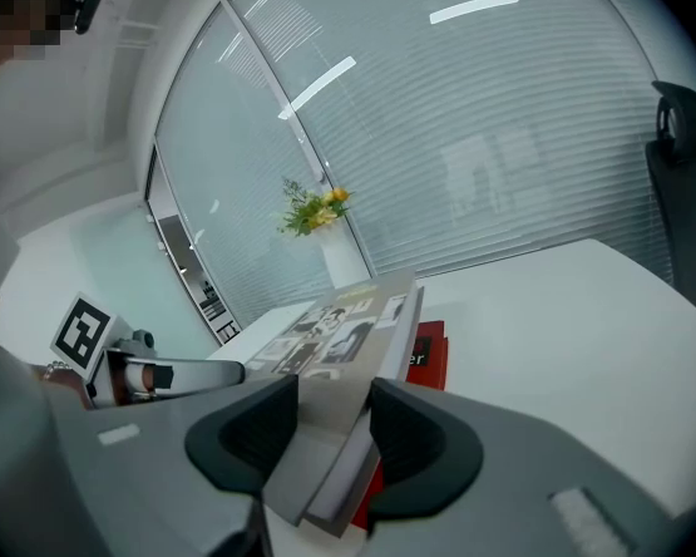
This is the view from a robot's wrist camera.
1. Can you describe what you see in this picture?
A gripper with dark fingertips is at a book with pictures on its grey cover, above a white table with a red book and a vase of flowers, in a room with glass walls and blinds.
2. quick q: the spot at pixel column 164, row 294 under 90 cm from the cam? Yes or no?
no
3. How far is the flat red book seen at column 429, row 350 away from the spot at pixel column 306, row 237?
about 55.4 cm
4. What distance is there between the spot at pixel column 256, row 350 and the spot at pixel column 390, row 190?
about 59.8 cm
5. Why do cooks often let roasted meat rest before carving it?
Resting helps the meat keep more of its juices when it is cut.
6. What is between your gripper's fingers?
A book with a grey cover
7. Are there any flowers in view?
Yes, there are yellow flowers with green leaves in a white vase.
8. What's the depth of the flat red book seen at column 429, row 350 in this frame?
about 21.7 cm
